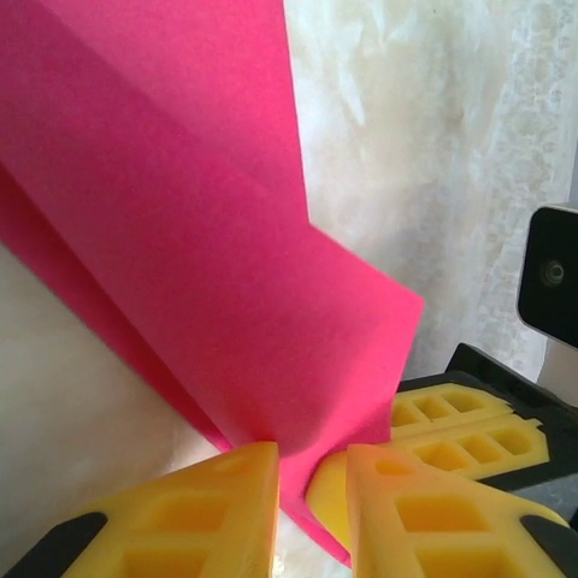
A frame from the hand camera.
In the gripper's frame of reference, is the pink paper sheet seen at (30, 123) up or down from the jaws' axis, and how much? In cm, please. up by 6.3 cm
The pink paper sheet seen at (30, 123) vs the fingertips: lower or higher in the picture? higher
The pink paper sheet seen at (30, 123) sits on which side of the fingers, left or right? left
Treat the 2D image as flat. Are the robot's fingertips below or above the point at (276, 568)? above
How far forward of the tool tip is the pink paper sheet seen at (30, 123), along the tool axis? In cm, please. 1.2 cm
